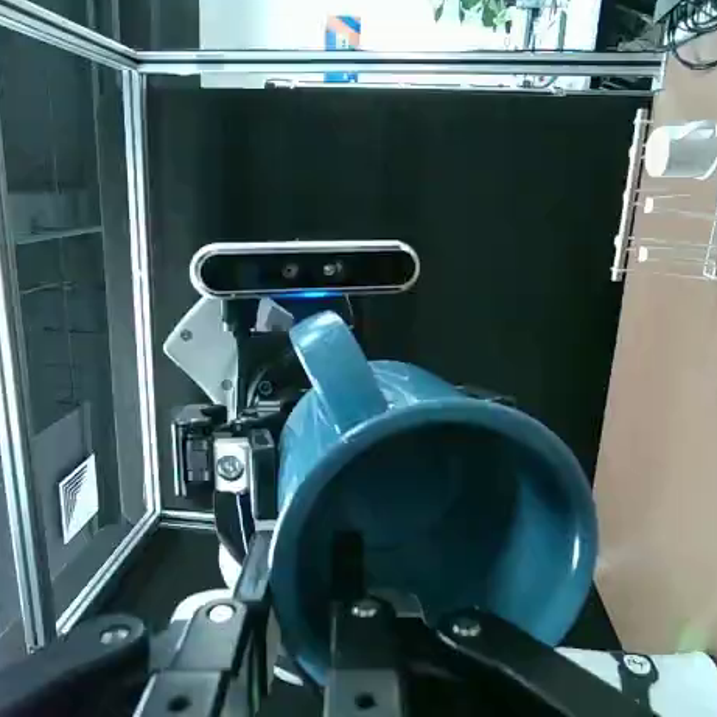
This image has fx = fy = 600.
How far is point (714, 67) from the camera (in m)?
1.005
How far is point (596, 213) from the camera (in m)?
1.324
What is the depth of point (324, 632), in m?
0.137
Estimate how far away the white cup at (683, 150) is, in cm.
82.9
